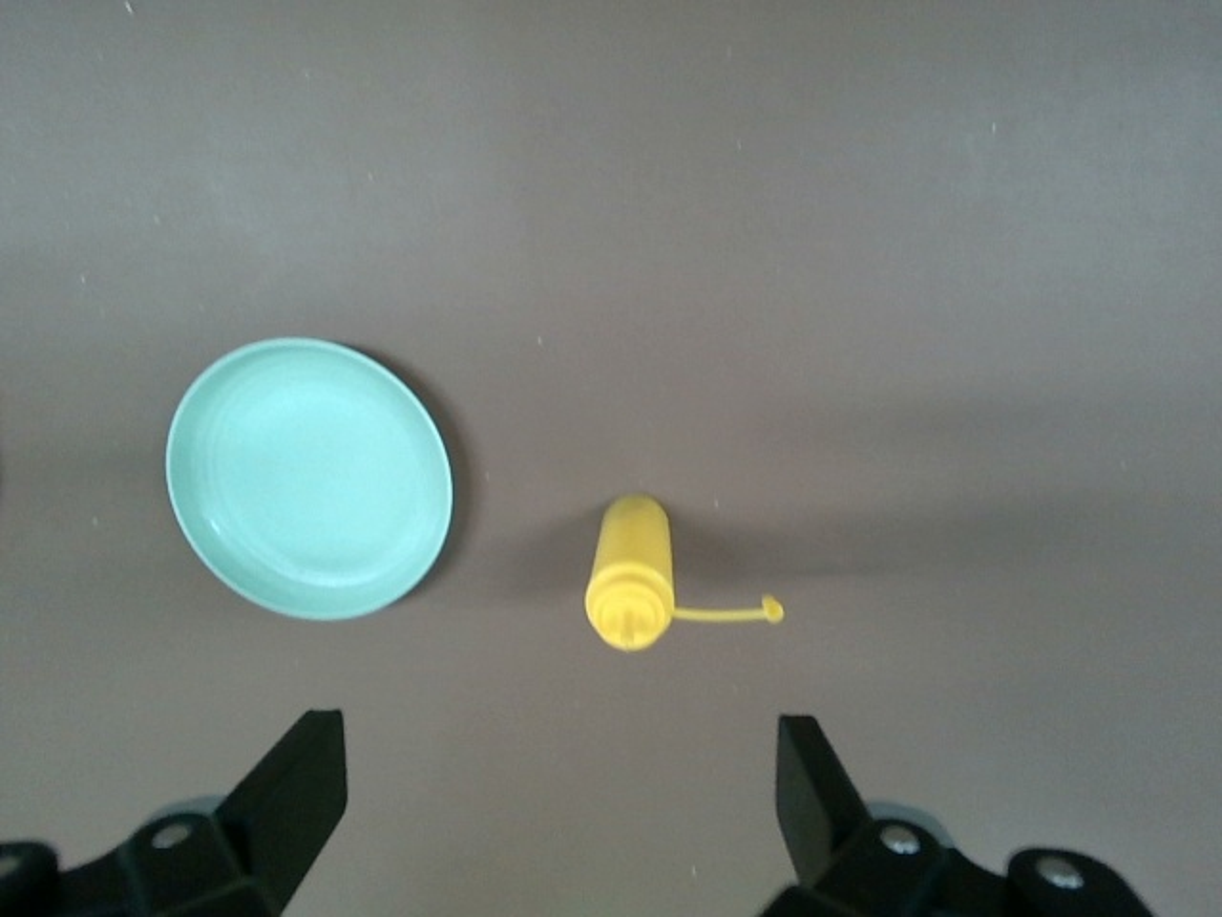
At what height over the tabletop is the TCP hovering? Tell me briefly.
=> The drop is 0.36 m.
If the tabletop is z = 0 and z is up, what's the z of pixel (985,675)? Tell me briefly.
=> It's 0.00 m up.
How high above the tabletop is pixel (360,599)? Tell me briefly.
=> Its height is 0.02 m.
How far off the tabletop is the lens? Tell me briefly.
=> The camera is at 0.50 m.
